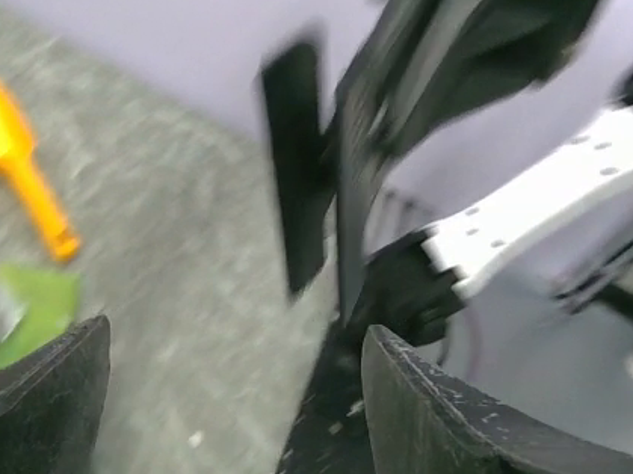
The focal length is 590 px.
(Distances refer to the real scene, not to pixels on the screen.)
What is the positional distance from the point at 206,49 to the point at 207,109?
87mm

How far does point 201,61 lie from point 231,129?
99mm

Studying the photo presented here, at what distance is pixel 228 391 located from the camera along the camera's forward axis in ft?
1.72

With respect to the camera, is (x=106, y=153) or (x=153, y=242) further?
(x=106, y=153)

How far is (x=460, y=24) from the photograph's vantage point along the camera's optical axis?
0.557ft

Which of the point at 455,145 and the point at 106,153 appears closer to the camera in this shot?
the point at 106,153

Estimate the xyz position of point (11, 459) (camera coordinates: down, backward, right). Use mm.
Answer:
(34, -85, -47)

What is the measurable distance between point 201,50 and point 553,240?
21.08 inches

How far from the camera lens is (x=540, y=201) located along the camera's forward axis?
50.4 cm

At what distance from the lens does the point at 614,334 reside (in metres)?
0.84

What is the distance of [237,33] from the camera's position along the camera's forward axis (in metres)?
0.76

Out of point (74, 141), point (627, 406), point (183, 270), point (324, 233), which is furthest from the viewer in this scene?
point (627, 406)

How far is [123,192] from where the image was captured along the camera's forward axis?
2.091 ft

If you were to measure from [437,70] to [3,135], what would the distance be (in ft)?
1.69

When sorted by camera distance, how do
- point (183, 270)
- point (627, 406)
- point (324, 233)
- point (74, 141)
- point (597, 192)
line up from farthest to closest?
point (627, 406) → point (74, 141) → point (183, 270) → point (597, 192) → point (324, 233)

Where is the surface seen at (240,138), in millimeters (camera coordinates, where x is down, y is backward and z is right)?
(-132, -797, -103)

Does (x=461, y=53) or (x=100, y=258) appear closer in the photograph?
(x=461, y=53)

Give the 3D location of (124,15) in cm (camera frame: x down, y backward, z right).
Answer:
(-29.7, -78.4, -25.8)

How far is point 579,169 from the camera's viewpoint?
50.0cm

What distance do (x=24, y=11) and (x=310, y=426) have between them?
701 mm

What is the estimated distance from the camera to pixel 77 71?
74.9 cm

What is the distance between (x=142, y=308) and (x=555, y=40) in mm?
437

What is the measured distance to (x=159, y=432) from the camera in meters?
0.47
